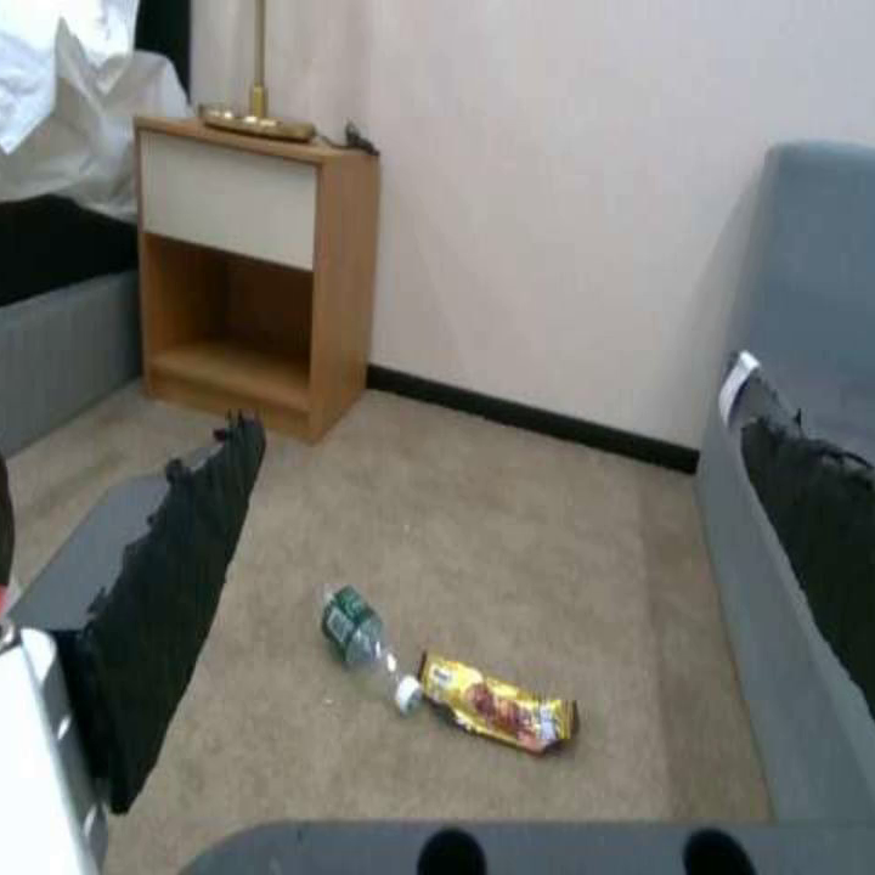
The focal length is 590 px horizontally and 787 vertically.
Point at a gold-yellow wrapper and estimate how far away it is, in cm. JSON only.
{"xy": [492, 709], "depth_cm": 74.5}
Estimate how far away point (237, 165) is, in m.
1.111
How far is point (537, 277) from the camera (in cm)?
138.3
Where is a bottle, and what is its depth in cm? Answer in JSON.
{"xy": [350, 624], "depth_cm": 76.0}
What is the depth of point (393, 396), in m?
1.493
